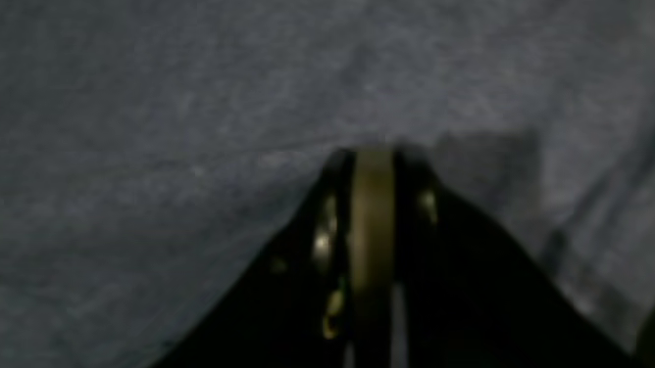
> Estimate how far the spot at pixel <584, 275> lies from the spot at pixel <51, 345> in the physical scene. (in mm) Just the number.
195
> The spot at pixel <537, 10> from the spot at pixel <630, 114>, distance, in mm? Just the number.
59
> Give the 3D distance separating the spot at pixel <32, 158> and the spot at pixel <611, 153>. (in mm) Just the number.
228
